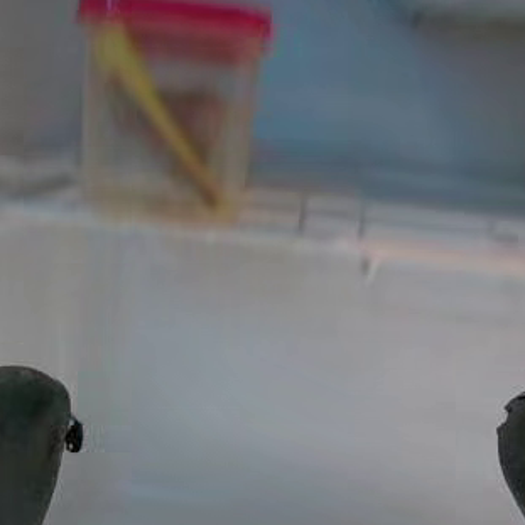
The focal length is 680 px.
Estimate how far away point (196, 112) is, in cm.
23.1
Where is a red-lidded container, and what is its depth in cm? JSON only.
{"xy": [174, 58], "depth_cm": 21.8}
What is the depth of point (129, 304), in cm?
35.9
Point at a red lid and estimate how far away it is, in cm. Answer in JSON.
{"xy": [132, 5], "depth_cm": 20.5}
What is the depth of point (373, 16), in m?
0.422
